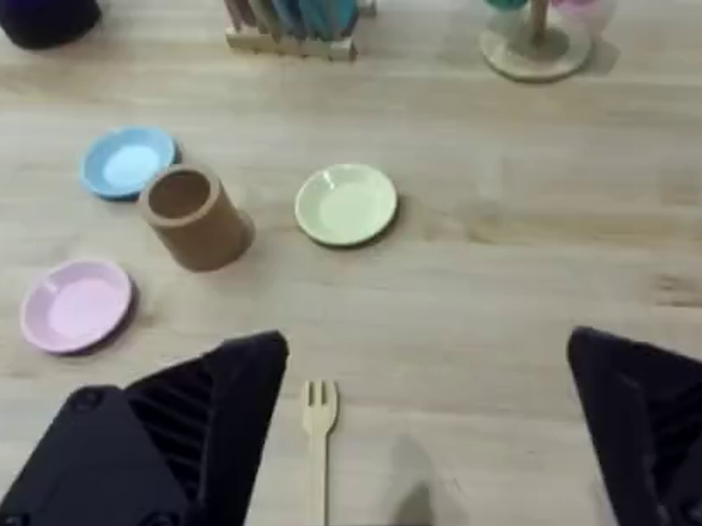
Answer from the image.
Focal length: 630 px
> How much jaw opening does the brown cylindrical container at (193, 216) require in centimeters? Leave out the unit.
5.4
> teleop here, will the pale yellow-green plate at (344, 207) fit between the pads at 6 centimeters open? Reply YES or NO.
NO
> Please, the length of the brown cylindrical container at (193, 216) in centimeters? Leave out the unit.
7.8
> The light blue plate at (132, 152) from the brown cylindrical container at (193, 216), distance in centimeters? Leave out the unit.
15.8
